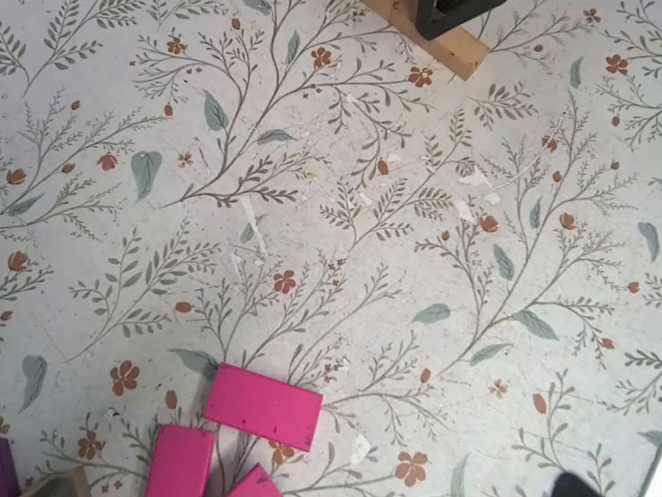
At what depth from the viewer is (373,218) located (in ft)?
1.031

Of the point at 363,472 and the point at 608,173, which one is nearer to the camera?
the point at 363,472

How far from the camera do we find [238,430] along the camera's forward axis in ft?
0.836

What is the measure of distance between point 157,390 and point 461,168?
237mm

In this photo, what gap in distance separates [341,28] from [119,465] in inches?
12.13

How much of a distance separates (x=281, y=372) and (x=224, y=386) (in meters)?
0.035

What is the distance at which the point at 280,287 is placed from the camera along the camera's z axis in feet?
0.962

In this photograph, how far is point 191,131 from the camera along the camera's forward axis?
0.315 m

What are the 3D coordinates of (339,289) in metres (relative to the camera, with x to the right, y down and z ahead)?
(0.005, 0.023, 0.298)

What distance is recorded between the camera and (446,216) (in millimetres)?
322

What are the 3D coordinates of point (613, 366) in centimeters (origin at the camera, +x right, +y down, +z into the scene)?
(17.5, 6.8, 30.8)

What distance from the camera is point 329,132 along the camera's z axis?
32.9 cm

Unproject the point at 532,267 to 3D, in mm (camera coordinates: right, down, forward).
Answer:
(131, 11, 319)

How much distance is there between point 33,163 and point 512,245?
0.315 metres

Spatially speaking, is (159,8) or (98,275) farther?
(159,8)

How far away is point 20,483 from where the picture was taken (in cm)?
24.4

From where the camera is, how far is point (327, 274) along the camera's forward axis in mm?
299

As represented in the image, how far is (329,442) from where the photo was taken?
27.1 centimetres

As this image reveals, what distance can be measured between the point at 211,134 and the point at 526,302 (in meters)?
0.230

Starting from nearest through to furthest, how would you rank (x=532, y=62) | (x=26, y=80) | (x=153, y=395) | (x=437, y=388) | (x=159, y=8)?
(x=153, y=395), (x=437, y=388), (x=26, y=80), (x=159, y=8), (x=532, y=62)

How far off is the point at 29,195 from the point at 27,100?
0.214 ft

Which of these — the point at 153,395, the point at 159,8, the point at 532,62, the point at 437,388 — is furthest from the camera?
the point at 532,62

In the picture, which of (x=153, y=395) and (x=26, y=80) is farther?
(x=26, y=80)
